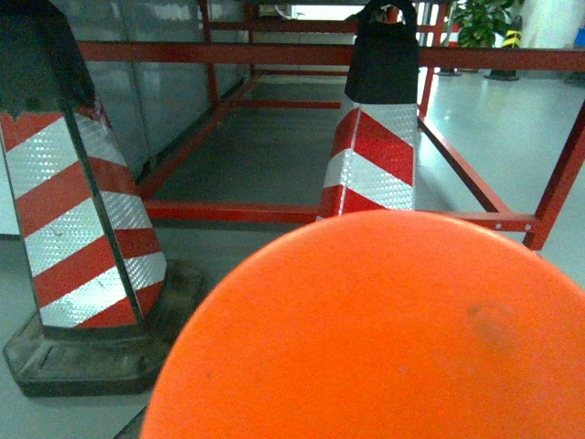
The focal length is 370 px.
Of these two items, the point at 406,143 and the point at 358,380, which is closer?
the point at 358,380

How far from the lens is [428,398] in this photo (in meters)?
0.066

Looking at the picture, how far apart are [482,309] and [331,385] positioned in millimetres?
34

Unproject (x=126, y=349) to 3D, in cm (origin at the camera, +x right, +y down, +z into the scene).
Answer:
(-33.3, 23.5, 70.6)

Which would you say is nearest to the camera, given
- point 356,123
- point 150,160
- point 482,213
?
point 356,123

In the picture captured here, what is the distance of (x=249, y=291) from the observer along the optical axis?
81 mm

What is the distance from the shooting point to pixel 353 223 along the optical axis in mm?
87

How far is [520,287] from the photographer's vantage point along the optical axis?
0.256 feet

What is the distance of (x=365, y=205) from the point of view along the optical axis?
634mm

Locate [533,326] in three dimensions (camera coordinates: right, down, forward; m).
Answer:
(0.047, 0.020, 0.074)

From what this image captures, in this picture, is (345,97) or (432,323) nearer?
(432,323)

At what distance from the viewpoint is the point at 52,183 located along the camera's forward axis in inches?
22.69

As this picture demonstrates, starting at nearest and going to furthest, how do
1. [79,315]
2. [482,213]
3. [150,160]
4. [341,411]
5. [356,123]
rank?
1. [341,411]
2. [356,123]
3. [79,315]
4. [482,213]
5. [150,160]

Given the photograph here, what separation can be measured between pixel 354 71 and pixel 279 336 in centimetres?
58.8

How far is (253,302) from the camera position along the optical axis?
0.259 ft

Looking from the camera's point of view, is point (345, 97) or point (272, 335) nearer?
point (272, 335)

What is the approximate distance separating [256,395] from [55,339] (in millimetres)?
811

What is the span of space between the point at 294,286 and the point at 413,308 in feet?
0.082

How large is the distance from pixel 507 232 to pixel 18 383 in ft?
4.267

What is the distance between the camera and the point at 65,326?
69.0 centimetres

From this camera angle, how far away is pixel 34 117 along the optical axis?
53.4cm

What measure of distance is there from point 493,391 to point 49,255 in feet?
2.390

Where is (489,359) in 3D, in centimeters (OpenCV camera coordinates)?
(3.6, 2.5, 6.9)
